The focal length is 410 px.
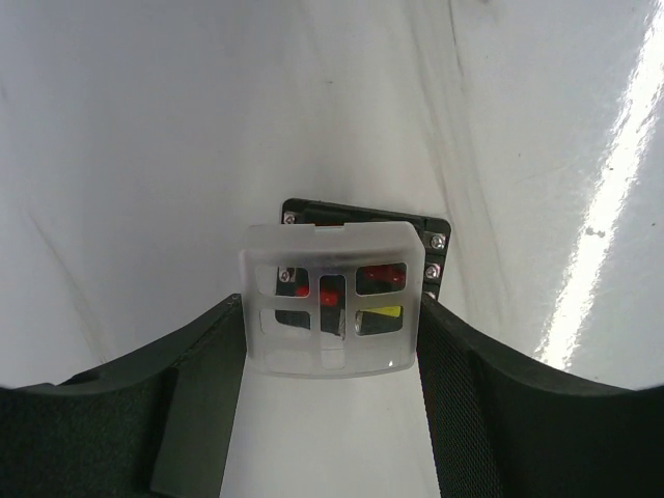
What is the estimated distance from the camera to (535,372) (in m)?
0.08

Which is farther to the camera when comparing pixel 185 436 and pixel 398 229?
pixel 398 229

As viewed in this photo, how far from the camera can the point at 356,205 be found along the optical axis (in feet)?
0.67

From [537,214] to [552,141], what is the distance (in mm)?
33

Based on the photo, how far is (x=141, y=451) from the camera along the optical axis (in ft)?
0.22

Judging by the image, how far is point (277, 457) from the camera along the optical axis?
256mm

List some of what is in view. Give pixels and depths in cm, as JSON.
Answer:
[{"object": "frosted cover", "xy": [332, 301], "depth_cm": 12.9}, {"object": "fuse box", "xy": [342, 215], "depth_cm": 19.7}]

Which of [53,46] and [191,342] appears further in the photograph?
[53,46]

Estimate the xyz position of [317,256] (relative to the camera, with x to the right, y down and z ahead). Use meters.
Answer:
(-0.004, 0.002, 0.122)

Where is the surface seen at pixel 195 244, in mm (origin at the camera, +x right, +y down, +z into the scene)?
(-77, -4, 230)

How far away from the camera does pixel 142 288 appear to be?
9.69 inches

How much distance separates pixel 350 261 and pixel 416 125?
0.10 metres

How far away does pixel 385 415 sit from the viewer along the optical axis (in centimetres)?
23.1

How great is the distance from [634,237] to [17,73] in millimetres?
331

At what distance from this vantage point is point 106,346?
26.4 cm

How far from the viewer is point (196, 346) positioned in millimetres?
94

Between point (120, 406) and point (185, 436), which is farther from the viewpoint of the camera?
point (185, 436)

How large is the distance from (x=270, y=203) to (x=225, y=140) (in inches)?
1.58
